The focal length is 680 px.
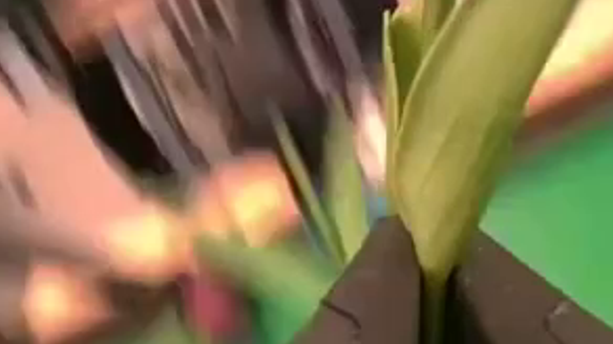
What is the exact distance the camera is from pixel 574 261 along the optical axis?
509 mm

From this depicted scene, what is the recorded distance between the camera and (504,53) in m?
0.10

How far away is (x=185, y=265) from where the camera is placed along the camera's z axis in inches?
25.82

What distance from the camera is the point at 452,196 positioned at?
10.0 centimetres

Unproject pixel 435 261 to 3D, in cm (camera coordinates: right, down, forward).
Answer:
(1.7, 1.1, 8.9)

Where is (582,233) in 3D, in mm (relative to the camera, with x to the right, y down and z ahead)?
(215, 48, 526)

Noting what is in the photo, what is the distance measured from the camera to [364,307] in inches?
2.92

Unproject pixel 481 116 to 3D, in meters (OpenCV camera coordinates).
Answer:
(0.026, -0.008, 0.100)

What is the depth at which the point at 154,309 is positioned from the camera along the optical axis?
0.66m

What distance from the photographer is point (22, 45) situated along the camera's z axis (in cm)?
194.3

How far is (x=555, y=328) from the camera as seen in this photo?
0.07 meters

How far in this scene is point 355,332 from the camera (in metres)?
0.07
